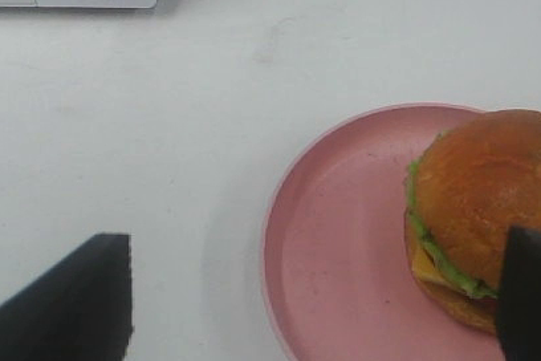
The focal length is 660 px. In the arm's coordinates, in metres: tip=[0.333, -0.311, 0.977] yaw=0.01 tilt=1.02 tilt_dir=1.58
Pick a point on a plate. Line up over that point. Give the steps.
Plate: pixel (342, 267)
Going straight down, the gripper lands: below the picture
Error right in the picture: about 0.020 m
Error up in the picture: about 0.110 m
Picture right, in the arm's axes = (cos(yaw), sin(yaw)) = (cos(0.01), sin(0.01)) = (1.000, 0.010)
Picture up, in the arm's axes = (-sin(yaw), cos(yaw)) = (-0.010, 1.000)
Move = error right * picture right + error up * picture up = 0.020 * (1.000, 0.010) + 0.110 * (-0.010, 1.000) = (0.019, 0.110) m
Goal = tip + move = (0.333, -0.311) + (0.019, 0.110) = (0.352, -0.201) m
Distance to move = sqrt(0.019^2 + 0.110^2) = 0.112 m
Lined up before moving (within 0.02 m)? 0.112 >= 0.02, so no
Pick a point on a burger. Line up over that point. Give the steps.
Burger: pixel (521, 205)
Going straight down, the gripper lands: below the picture
Error right in the picture: about 0.095 m
Error up in the picture: about 0.097 m
Picture right, in the arm's axes = (cos(yaw), sin(yaw)) = (cos(0.01), sin(0.01)) = (1.000, 0.010)
Picture up, in the arm's axes = (-sin(yaw), cos(yaw)) = (-0.010, 1.000)
Move = error right * picture right + error up * picture up = 0.095 * (1.000, 0.010) + 0.097 * (-0.010, 1.000) = (0.094, 0.098) m
Goal = tip + move = (0.333, -0.311) + (0.094, 0.098) = (0.427, -0.213) m
Distance to move = sqrt(0.094^2 + 0.098^2) = 0.136 m
Lined up before moving (within 0.02 m)? 0.136 >= 0.02, so no
